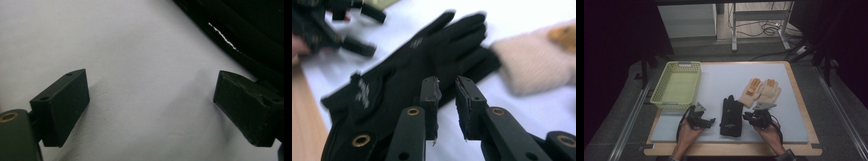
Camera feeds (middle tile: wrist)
In the depth comparison of the spot at pixel (397, 92) and the spot at pixel (300, 62), the closer one is the spot at pixel (397, 92).
In this image, the depth of the spot at pixel (554, 44) is roughly 16.2 cm.
The camera is separated from the spot at pixel (566, 127) by 12.8 cm.
Measured from the camera, the spot at pixel (393, 84) is 17.2 cm away.
Between the spot at pixel (364, 64) and the spot at pixel (558, 84), the one that lies farther from the camera is the spot at pixel (364, 64).
